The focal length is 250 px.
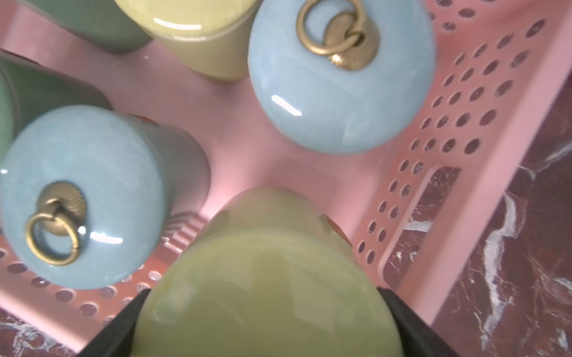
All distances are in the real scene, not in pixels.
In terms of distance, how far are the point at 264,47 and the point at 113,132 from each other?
74 millimetres

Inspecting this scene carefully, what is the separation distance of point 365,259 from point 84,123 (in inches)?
6.79

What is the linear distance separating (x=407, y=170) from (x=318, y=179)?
6.0 centimetres

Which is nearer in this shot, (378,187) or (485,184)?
(485,184)

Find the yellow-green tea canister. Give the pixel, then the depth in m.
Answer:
(260, 248), 0.070 m

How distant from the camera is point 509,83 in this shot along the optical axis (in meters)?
0.128

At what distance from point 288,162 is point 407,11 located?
11.7 centimetres

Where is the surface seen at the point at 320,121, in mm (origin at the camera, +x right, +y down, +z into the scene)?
(14, -22, 105)

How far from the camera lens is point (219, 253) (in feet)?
0.228

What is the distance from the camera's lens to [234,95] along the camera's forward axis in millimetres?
187

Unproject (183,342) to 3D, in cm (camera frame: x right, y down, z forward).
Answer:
(-2.7, 4.0, 6.6)

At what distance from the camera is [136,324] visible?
0.075 meters

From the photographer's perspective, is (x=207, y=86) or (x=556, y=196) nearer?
(x=207, y=86)

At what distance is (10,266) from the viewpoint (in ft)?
0.413

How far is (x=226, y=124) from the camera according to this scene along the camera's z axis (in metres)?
0.189

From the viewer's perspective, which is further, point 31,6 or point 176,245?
point 176,245

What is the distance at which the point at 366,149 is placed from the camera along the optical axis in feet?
0.372

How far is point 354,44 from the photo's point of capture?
0.095m
